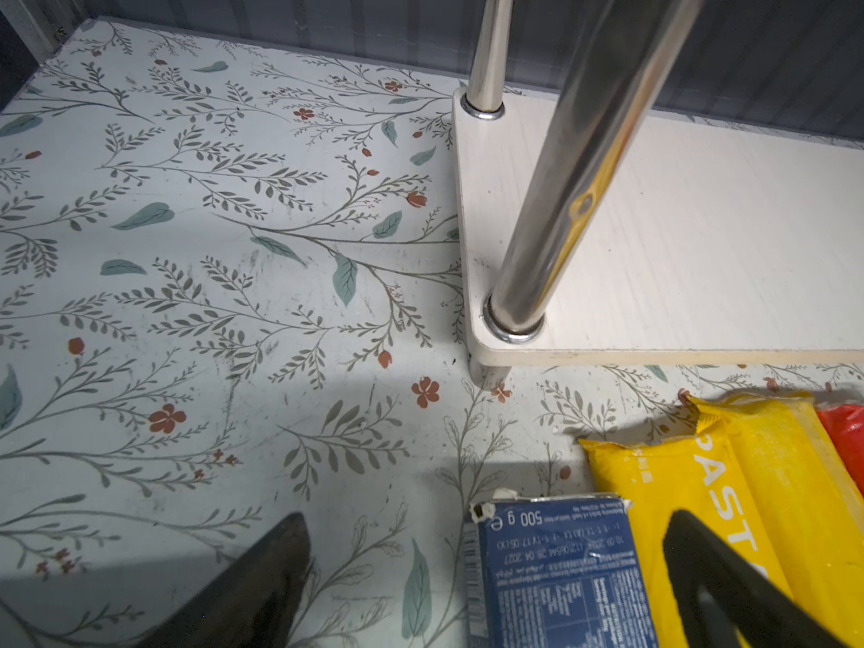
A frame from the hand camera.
(1) sideways move needed to align with the chrome leg located at 625,59 in centimeters?
Solution: right: 3 centimetres
(2) sideways move needed to align with the narrow dark-blue box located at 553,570 in centimeters?
Solution: right: 3 centimetres
(3) sideways move needed to align with the yellow spaghetti bag located at 851,586 in centimeters?
Solution: right: 18 centimetres
(4) For alignment with the chrome leg located at 625,59, how much vertical motion in the tool frame does the gripper need in centimeters?
Solution: up: 10 centimetres
(5) In the wrist image, what vertical offset does the narrow dark-blue box have from the end effector's pointing axis in centimeters?
Solution: down: 7 centimetres
